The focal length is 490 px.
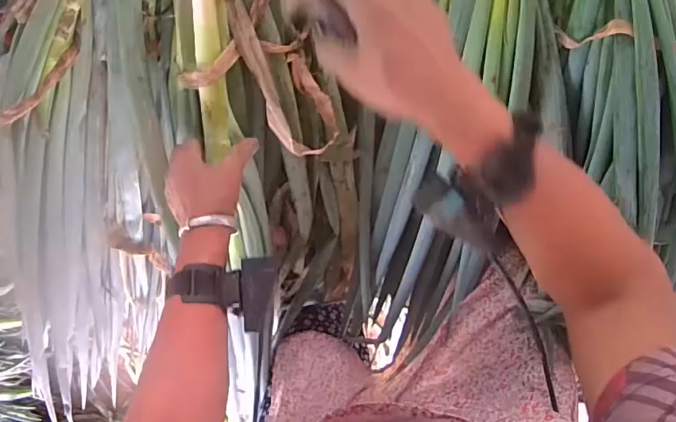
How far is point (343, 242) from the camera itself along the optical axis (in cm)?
65.7

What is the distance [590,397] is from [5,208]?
1.897ft

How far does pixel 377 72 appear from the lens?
31.0cm

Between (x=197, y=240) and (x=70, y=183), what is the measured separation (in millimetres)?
189

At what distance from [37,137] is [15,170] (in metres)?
0.046

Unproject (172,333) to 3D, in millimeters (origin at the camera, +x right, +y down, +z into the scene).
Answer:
(-129, 103, 376)

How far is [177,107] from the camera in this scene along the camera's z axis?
51.1cm

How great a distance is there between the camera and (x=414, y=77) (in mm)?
306

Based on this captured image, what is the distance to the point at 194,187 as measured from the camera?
438mm

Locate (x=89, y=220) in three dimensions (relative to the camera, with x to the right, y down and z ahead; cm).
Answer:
(-29.4, 1.8, 53.2)

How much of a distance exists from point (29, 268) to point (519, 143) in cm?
53.6

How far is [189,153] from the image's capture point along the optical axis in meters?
0.453

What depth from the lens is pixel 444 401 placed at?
0.498 metres

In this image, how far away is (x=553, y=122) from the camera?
50.9cm

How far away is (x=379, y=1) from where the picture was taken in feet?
0.992

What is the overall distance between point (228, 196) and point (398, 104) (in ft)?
0.666

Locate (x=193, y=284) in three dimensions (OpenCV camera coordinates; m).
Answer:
(-0.120, 0.064, 0.400)
